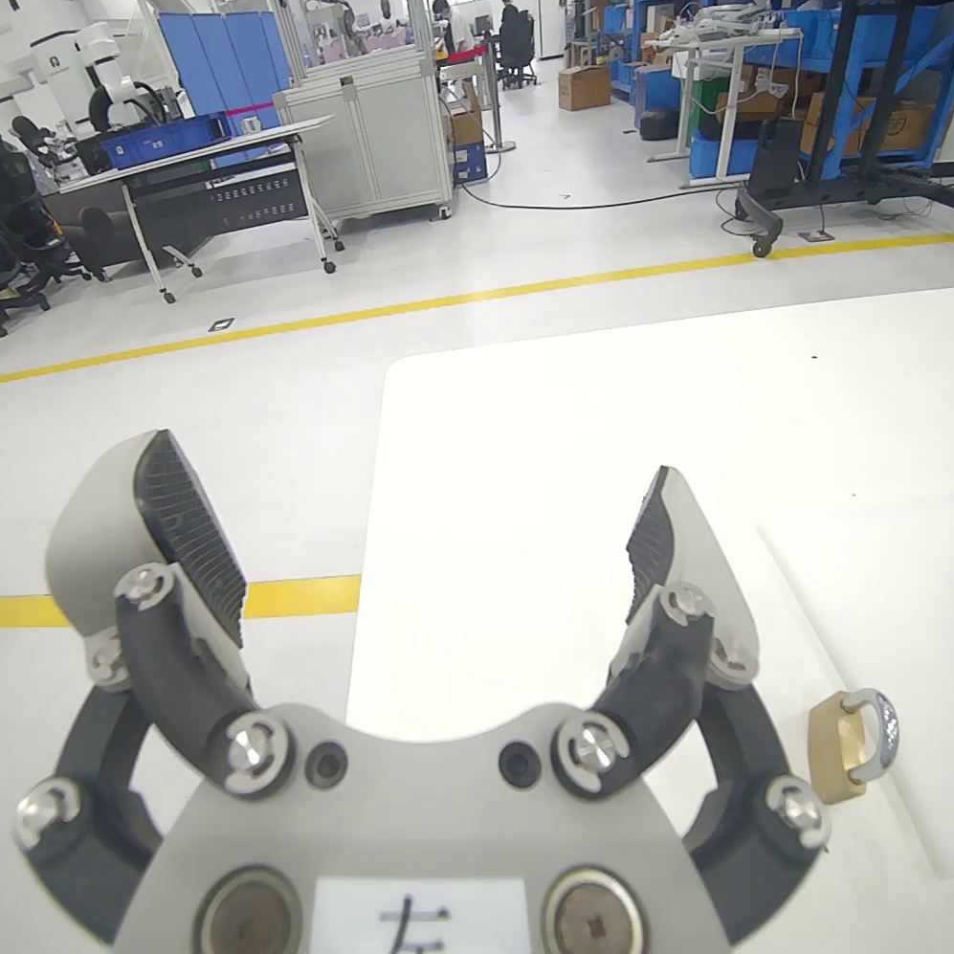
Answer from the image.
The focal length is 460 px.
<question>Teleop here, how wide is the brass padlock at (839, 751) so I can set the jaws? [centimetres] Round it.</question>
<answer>4 cm</answer>
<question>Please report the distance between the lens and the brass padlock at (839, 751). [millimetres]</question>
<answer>194 mm</answer>
